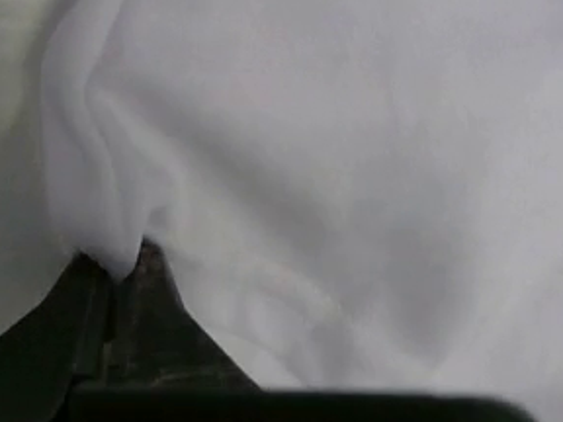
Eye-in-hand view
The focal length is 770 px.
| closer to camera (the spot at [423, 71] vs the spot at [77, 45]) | spot at [77, 45] |
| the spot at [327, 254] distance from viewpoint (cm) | 15.7 |
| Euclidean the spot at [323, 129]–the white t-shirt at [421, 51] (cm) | 2.3 |
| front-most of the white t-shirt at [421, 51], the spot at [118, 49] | spot at [118, 49] |
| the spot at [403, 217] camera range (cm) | 16.0 |
